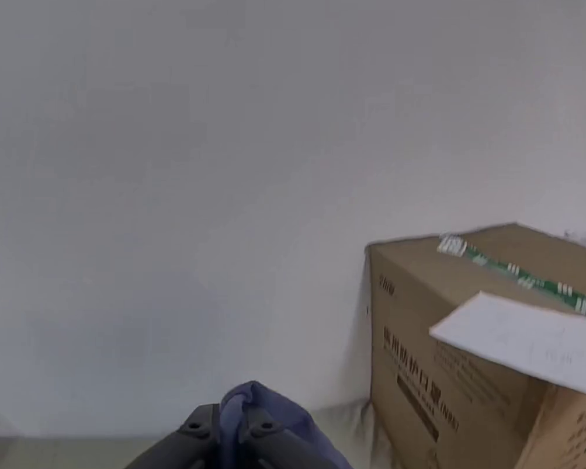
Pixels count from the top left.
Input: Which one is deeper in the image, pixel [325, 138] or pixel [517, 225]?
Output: pixel [517, 225]
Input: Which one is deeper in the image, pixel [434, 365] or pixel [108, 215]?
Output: pixel [108, 215]
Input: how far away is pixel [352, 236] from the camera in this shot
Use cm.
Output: 86.0
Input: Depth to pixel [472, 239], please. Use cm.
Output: 83.9
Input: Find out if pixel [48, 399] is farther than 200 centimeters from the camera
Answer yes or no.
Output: no
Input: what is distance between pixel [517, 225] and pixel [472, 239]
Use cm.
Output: 25.8
